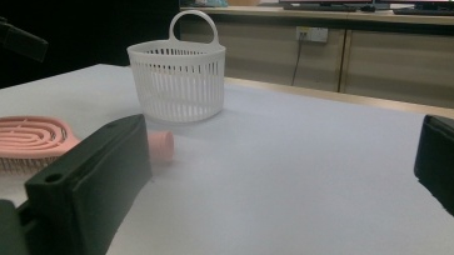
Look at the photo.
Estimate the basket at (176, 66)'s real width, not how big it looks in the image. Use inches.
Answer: I'd estimate 5.0 inches.
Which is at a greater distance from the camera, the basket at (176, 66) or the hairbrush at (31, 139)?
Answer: The basket is the more distant one.
